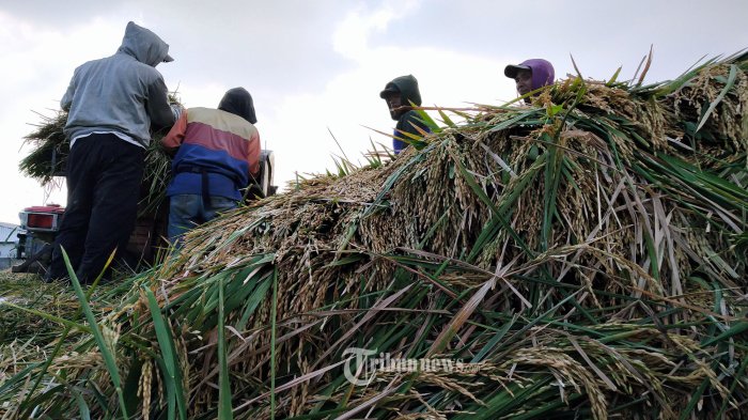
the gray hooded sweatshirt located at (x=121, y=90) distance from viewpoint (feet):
13
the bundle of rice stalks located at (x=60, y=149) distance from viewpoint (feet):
14
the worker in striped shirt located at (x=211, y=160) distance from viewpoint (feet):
13
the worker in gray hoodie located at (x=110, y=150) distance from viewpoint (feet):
13
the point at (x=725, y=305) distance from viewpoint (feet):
6
